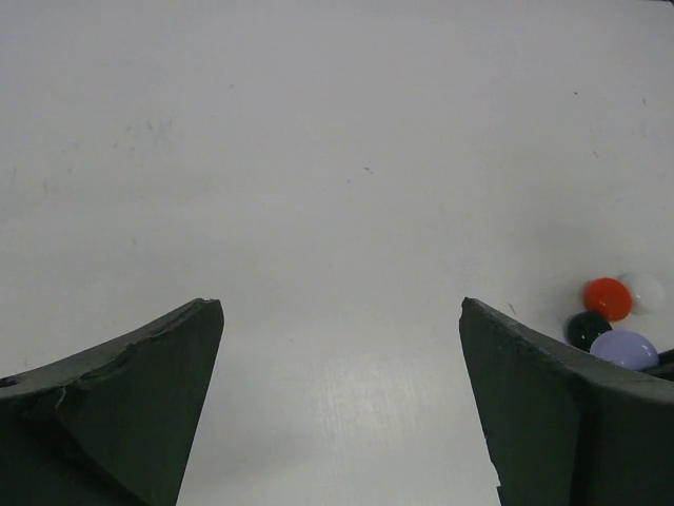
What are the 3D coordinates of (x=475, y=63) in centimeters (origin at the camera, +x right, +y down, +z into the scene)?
(18.4, -25.8, 54.6)

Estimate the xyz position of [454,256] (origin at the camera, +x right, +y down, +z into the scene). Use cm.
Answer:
(12.5, 0.0, 44.2)

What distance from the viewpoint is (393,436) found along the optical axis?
1.206 feet

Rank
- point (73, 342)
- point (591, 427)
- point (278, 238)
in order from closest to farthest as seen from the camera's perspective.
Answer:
point (591, 427) < point (73, 342) < point (278, 238)

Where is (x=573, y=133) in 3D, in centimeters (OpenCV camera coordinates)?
(31.3, -16.4, 54.2)

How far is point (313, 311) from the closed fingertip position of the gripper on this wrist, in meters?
0.244

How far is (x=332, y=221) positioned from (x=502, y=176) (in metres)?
0.223

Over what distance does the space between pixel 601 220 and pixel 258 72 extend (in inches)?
17.65

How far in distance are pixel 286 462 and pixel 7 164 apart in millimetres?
367

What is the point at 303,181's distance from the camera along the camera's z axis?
433 mm

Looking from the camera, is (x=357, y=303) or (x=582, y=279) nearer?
(x=357, y=303)

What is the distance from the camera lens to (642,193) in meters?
0.533

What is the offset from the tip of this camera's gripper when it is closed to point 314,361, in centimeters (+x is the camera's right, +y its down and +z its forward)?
(-2.1, 7.6, 22.6)

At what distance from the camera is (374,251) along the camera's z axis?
1.391 ft

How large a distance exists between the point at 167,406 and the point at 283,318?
0.276m

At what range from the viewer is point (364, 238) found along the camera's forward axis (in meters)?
0.427

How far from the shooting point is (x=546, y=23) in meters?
0.606

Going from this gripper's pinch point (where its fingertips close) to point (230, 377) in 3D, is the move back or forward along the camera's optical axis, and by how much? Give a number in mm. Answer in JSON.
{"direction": "forward", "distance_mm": 206}

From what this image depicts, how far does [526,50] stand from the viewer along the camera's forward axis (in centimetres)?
57.7

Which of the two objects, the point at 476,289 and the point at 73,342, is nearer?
the point at 73,342

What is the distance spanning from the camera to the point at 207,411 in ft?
1.125

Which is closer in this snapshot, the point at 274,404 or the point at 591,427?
the point at 591,427

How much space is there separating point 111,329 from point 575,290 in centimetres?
47.4

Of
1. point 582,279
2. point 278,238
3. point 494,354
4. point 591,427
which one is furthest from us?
point 582,279

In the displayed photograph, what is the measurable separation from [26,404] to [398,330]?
361 millimetres

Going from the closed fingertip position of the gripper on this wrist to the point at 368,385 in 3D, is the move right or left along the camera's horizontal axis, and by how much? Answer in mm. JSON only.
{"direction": "right", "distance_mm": 28}

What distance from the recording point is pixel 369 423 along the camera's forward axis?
14.46 inches
